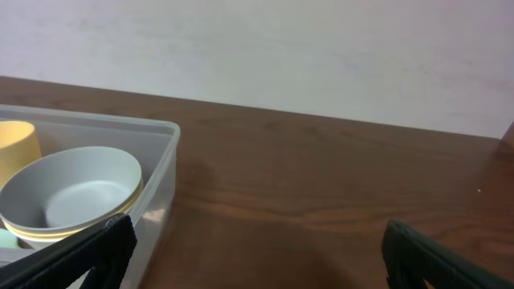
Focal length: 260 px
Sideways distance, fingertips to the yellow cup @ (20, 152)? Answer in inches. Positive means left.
9.4
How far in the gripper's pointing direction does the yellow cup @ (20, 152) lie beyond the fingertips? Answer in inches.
6.3
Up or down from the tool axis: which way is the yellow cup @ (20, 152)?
down
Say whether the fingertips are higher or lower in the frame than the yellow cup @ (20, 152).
lower
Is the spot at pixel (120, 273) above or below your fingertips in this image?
below
